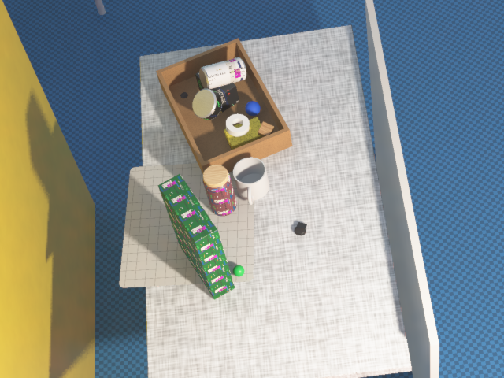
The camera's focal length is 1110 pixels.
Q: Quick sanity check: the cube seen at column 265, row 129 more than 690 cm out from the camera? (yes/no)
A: no
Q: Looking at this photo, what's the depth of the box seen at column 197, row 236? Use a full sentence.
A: The box seen at column 197, row 236 lies at roughly 262 cm from the camera.
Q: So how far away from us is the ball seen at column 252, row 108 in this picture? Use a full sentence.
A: The depth of the ball seen at column 252, row 108 is 313 cm.
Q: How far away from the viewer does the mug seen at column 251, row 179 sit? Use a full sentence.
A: Along the camera's viewing axis, the mug seen at column 251, row 179 is 304 cm out.
